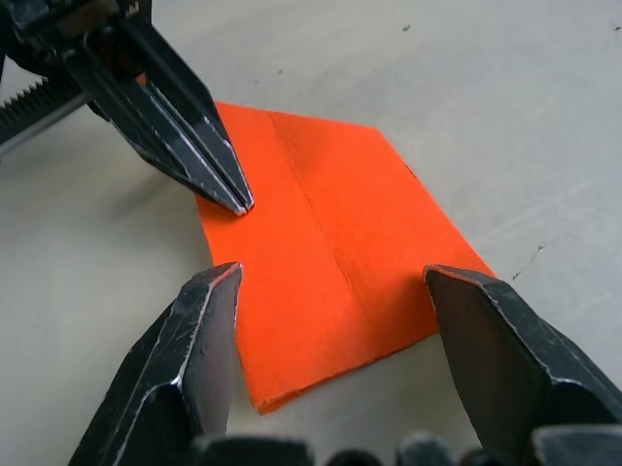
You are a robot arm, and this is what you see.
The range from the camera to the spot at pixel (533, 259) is 4 in.
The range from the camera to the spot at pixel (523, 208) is 5 in.
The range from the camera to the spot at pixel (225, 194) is 5 in.
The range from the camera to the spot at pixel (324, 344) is 4 in.
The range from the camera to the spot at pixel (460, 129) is 6 in.
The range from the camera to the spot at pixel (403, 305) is 4 in.
